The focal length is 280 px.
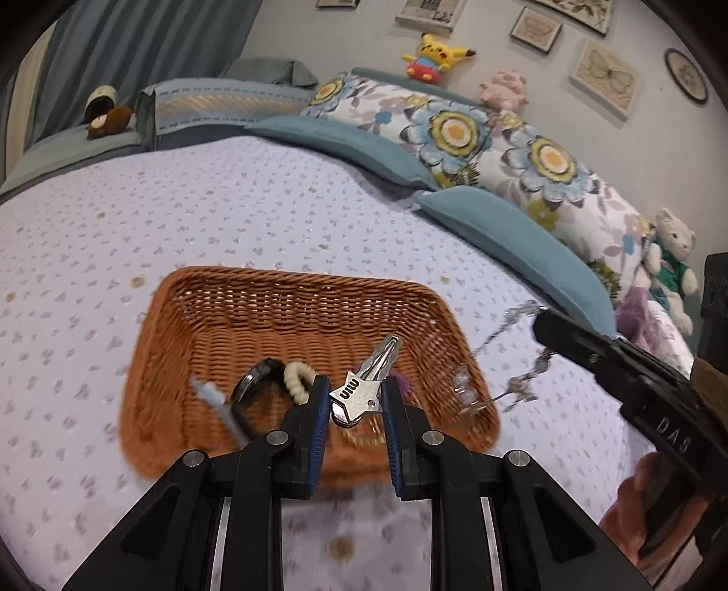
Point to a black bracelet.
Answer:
(248, 387)

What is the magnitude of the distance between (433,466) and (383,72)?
134.8cm

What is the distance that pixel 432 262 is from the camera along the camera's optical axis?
1.689 feet

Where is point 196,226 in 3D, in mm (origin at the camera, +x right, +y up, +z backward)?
(-249, 130, -368)

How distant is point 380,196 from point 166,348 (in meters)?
0.60

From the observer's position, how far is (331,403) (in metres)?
0.11

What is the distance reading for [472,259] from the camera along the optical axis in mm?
574

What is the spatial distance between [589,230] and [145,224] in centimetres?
102.6

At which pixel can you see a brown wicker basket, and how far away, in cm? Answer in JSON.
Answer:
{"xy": [291, 296], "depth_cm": 26.8}

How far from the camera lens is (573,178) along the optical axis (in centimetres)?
58.3

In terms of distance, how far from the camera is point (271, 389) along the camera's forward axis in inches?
8.82

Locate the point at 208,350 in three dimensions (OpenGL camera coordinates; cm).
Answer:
(-13.9, -3.7, -23.3)

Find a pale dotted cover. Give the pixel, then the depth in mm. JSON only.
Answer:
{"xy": [273, 205], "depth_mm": 494}

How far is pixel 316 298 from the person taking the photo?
0.906ft

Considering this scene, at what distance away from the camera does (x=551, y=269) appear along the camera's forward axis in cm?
53.8

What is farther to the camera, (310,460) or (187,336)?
(187,336)

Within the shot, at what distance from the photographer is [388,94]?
2.551 feet

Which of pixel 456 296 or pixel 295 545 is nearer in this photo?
pixel 295 545

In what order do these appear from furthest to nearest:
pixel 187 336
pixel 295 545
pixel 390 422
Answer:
pixel 187 336 → pixel 295 545 → pixel 390 422

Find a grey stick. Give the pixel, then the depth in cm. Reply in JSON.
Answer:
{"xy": [214, 396], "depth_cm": 19.4}

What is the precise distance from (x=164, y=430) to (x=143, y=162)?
714mm
